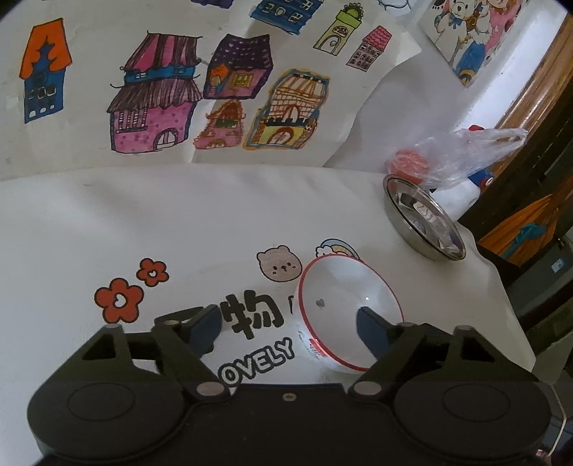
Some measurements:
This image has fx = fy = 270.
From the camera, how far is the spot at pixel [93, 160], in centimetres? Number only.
18.3

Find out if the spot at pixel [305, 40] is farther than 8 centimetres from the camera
yes

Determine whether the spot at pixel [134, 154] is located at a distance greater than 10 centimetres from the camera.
yes

